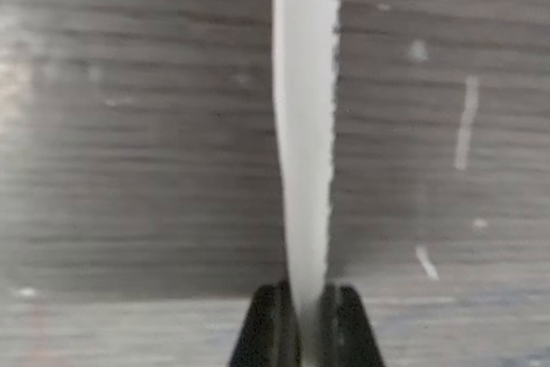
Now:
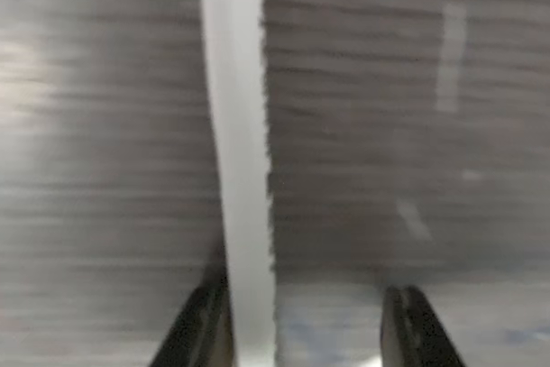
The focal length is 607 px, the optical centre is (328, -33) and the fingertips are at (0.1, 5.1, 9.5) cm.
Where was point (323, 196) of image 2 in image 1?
[349, 243]
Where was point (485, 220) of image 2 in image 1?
[490, 262]
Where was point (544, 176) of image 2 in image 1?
[542, 222]
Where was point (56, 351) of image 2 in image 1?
out of view
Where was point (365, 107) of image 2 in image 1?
[390, 165]
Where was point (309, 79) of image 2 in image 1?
[342, 142]
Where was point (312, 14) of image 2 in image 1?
[348, 85]
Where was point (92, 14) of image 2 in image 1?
[150, 87]
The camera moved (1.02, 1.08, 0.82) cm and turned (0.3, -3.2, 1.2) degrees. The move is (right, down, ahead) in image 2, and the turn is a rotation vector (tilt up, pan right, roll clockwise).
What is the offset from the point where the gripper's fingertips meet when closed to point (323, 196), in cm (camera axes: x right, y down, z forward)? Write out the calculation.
Match in image 1: (349, 243)
Lens distortion: small
Corrected for the turn = (349, 243) rotated by (-0.3, 3.2, -1.2) degrees = (389, 247)
Shift in x = 389 − 323 = 66 px
Pixels from centre = 389 − 328 = 61 px
Depth = (focal length × move right − pixels from centre × move ahead) ÷ shift = (607 × 1.02 − 61 × 0.82) ÷ 66 = (619.14 − 50.02) ÷ 66 = 569.12 ÷ 66 = 8.6 cm
Right of the camera ≈ -0.1 cm
Down from the camera ≈ 3.0 cm
Offset = (right, down, depth) − fingertips = (-0.1, 3.0, 8.6) − (0.1, 5.1, 9.5) = (-0.2, -2.1, -0.9) cm
If I closed now, would that point be between the fingertips? no
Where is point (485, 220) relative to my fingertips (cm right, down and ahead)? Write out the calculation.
Match in image 1: (490, 262)
Lens distortion: small
Corrected for the turn = (490, 262) rotated by (-0.3, 3.2, -1.2) degrees = (534, 267)
Shift in x = 534 − 485 = 49 px
Pixels from centre = 534 − 328 = 206 px
Depth = (focal length × move right − pixels from centre × move ahead) ÷ shift = (607 × 1.02 − 206 × 0.82) ÷ 49 = (619.14 − 168.92) ÷ 49 = 450.22 ÷ 49 = 9.2 cm
Right of the camera ≈ 2.4 cm
Down from the camera ≈ 3.6 cm
Offset = (right, down, depth) − fingertips = (2.4, 3.6, 9.2) − (0.1, 5.1, 9.5) = (2.3, -1.5, -0.3) cm
If I closed now, would that point be between the fingertips? maybe
